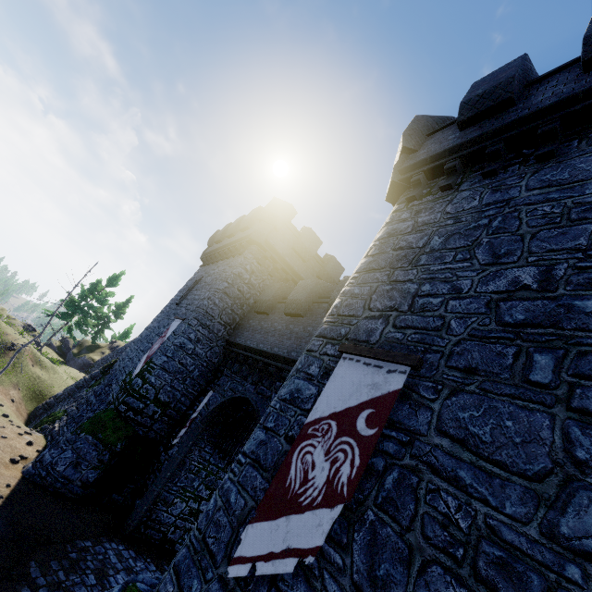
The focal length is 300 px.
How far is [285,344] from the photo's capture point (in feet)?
39.8

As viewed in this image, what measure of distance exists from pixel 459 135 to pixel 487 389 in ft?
24.5

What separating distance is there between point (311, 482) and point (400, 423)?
160 cm

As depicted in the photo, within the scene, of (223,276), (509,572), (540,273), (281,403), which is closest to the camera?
(509,572)

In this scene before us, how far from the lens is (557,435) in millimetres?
3041

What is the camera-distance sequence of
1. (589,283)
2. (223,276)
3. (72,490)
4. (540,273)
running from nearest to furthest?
(589,283)
(540,273)
(72,490)
(223,276)

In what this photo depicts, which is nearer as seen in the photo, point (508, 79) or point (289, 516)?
point (289, 516)

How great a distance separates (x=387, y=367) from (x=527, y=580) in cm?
275

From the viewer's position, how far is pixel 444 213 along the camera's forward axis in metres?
7.01

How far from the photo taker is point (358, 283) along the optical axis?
7.41 m

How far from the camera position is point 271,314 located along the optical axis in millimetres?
14914

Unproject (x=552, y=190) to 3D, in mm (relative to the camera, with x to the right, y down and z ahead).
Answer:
(4593, -1895, 5297)

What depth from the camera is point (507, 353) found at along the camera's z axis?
12.8 ft

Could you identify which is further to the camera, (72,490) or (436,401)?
(72,490)

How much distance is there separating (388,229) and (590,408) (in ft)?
19.9

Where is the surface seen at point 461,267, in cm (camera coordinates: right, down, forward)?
(306, -52, 548)

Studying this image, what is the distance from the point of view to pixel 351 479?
13.3ft

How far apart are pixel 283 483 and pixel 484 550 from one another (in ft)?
9.28

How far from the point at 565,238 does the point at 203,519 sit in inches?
304

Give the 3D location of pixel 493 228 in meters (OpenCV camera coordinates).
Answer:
(3.75, -1.27, 5.61)

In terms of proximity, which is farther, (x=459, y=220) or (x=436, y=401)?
(x=459, y=220)

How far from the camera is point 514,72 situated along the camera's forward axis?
23.9 feet

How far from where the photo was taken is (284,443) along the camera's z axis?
5.42m
